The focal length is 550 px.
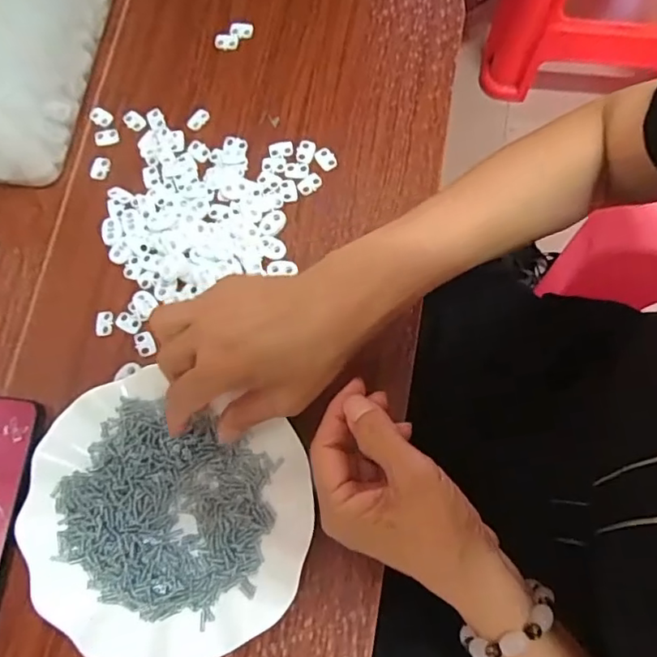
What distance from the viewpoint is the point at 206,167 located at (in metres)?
0.452

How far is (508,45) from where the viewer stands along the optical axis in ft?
3.344

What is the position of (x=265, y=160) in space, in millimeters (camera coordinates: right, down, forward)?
(-48, -128, 450)

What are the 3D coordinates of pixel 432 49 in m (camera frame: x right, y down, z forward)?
(0.087, -0.227, 0.480)

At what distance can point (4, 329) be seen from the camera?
0.429m

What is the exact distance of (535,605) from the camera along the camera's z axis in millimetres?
260

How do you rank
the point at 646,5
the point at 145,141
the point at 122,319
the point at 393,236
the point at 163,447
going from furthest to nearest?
the point at 646,5 > the point at 145,141 > the point at 122,319 > the point at 163,447 > the point at 393,236

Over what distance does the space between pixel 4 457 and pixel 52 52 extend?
321mm

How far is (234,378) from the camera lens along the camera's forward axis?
303 millimetres

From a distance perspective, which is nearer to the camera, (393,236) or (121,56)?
(393,236)

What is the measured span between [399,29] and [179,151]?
209 millimetres

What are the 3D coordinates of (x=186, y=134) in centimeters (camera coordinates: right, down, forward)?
(-11.1, -15.1, 46.5)

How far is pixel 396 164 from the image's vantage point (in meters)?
0.442

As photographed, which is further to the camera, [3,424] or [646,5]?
[646,5]

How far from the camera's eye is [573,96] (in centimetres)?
106.4

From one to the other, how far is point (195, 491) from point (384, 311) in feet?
0.578

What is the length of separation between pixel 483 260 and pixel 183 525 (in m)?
0.261

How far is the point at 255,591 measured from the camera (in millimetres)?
330

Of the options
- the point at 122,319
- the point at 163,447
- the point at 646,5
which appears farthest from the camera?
the point at 646,5

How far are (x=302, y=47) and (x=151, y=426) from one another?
332 millimetres

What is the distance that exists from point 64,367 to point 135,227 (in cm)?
11.8

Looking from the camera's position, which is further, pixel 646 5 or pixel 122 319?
pixel 646 5

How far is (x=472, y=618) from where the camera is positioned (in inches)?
10.13
